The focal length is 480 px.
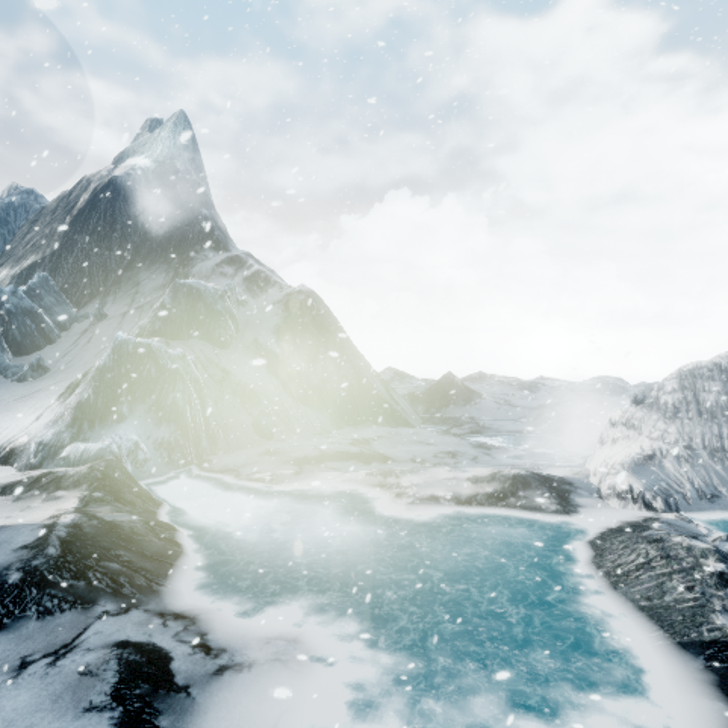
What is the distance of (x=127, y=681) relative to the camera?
6.46 m

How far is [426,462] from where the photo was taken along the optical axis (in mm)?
22063

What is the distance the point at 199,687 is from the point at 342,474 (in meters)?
13.2

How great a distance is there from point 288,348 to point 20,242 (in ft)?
98.6

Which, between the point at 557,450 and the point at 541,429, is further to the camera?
the point at 541,429

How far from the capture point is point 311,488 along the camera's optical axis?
1807 centimetres

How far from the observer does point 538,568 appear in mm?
11450

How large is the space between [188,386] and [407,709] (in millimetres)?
20503

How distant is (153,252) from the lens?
146 ft

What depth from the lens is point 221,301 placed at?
111ft

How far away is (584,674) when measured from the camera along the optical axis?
24.8 feet

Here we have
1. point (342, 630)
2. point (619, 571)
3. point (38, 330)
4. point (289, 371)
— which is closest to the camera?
point (342, 630)

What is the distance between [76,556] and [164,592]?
1867 millimetres

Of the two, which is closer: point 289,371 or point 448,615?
point 448,615

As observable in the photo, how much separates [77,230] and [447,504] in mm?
42495

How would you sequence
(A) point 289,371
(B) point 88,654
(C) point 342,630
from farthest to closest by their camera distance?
(A) point 289,371, (C) point 342,630, (B) point 88,654

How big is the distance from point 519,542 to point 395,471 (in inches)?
262

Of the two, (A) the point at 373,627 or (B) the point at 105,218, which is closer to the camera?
(A) the point at 373,627

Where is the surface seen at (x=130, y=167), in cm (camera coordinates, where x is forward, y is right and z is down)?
(5027, -2450, -2063)

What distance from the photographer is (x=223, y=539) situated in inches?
524

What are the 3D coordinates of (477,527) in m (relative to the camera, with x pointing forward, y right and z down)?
(14.30, 3.31, 4.79)

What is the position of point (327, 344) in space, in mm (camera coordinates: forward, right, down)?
(35651, -2711, -1442)

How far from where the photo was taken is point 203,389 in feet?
84.7
